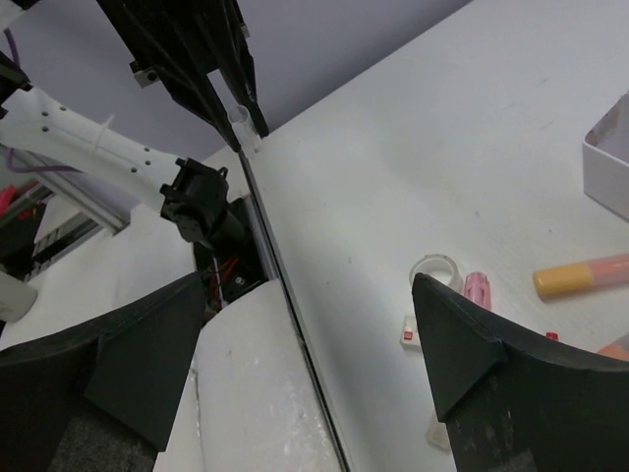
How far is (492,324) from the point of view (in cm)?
9.3

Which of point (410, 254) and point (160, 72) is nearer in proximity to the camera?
point (160, 72)

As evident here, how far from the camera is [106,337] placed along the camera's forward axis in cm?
8.4

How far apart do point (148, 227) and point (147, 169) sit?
1.041 ft

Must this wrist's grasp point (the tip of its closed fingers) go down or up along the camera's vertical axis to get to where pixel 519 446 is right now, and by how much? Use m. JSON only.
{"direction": "down", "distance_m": 0.020}

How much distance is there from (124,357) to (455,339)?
0.269 ft

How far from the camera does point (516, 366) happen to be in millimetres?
69

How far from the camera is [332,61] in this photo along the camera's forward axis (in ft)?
2.491

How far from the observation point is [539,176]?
43.3 centimetres

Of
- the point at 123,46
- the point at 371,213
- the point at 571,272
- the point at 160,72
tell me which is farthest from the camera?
the point at 123,46

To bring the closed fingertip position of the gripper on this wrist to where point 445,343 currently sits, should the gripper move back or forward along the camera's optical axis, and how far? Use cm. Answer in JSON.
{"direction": "back", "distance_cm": 4.1}

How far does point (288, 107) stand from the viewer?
790 mm

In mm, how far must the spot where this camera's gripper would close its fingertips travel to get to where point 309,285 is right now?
346

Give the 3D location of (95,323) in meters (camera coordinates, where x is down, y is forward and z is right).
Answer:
(0.022, 0.094, -0.056)

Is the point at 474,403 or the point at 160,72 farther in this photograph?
the point at 160,72

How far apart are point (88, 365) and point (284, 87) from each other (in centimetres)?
75.4

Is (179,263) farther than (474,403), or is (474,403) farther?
(179,263)

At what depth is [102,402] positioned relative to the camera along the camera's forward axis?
3.16 inches

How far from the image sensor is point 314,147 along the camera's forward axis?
0.667 meters

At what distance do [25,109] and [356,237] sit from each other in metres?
0.408

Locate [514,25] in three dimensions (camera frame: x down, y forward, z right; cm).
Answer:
(-33.7, 61.7, 31.0)

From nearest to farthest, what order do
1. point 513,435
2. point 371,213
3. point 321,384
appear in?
point 513,435, point 321,384, point 371,213

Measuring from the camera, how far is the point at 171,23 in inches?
7.61

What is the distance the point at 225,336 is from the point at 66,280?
0.498 metres

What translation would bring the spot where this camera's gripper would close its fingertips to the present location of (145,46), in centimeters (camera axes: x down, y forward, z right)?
(-12.9, 7.6, -9.9)

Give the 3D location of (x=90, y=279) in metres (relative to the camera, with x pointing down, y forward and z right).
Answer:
(0.090, 0.743, -0.451)

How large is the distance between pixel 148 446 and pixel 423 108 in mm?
592
